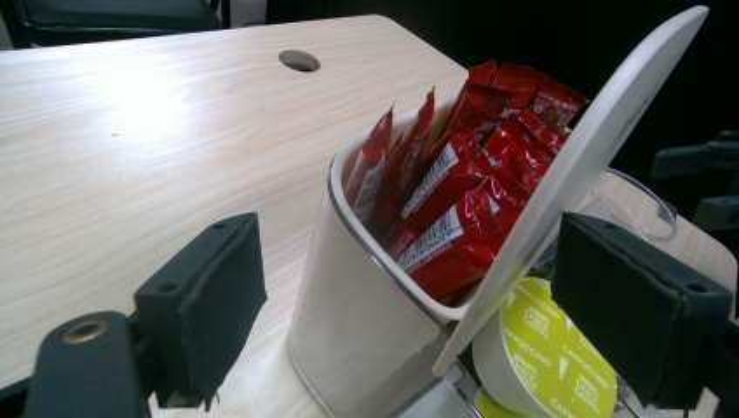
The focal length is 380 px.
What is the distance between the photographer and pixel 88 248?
22.5 cm

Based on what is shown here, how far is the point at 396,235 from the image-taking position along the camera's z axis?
15.7 centimetres

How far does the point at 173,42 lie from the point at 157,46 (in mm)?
18

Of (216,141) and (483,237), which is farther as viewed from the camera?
(216,141)

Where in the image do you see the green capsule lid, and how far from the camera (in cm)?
(556, 357), 13.3 cm

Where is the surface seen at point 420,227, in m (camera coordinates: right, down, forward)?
(0.021, 0.007, 0.148)

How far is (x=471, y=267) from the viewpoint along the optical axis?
4.70 inches

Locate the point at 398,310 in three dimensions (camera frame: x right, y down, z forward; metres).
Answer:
(0.010, 0.032, 0.119)

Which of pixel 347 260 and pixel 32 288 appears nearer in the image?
pixel 347 260

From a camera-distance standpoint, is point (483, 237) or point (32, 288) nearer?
point (483, 237)

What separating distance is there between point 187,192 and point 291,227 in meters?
0.079

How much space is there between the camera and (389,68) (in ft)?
1.645

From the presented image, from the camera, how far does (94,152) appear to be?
0.272m

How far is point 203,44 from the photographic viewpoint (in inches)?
16.08

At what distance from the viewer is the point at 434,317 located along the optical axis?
0.108 m

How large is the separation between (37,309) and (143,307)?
0.640 feet

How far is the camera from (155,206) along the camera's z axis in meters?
0.258

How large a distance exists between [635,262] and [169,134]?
326 millimetres
